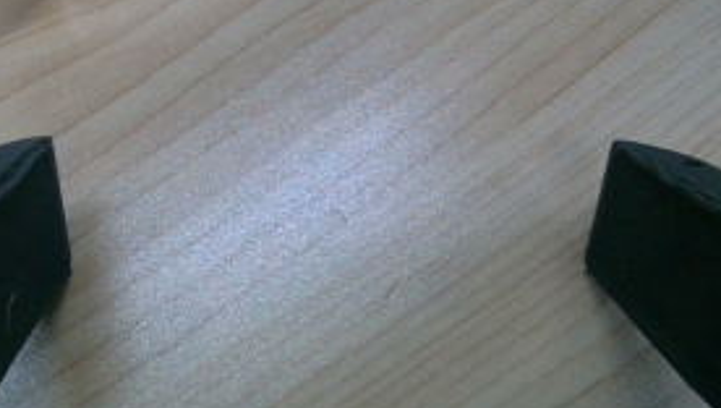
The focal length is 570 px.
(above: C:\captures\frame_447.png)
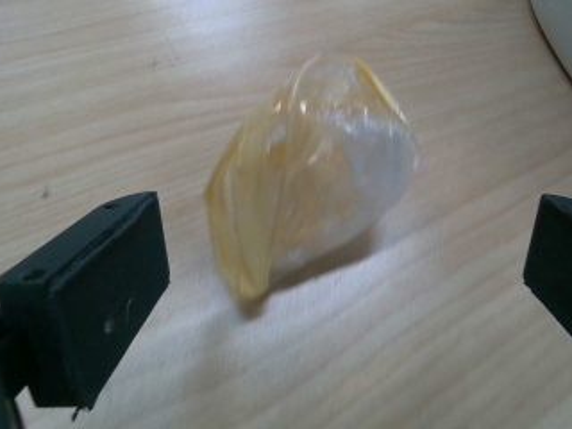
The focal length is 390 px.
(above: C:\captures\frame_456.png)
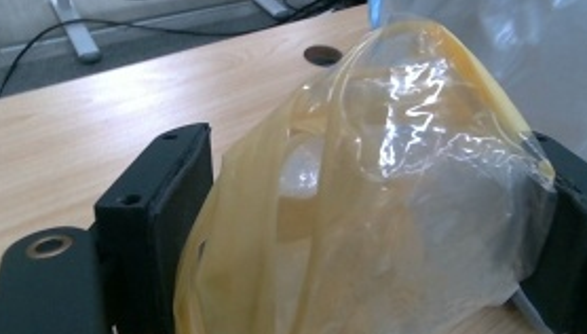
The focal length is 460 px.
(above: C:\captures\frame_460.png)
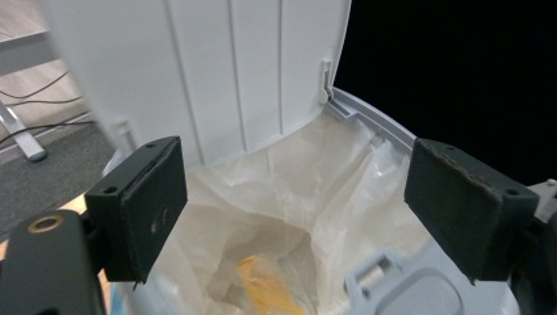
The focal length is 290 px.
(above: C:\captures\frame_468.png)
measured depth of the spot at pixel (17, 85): 167.1 cm
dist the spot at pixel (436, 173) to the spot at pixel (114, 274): 9.5 cm
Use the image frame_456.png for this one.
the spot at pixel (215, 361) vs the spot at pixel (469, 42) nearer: The spot at pixel (215, 361)
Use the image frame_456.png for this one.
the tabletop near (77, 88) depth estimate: 18.3 cm
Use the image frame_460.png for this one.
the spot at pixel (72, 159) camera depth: 39.4 cm
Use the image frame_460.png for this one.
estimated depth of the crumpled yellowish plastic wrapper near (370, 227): 7.6 cm
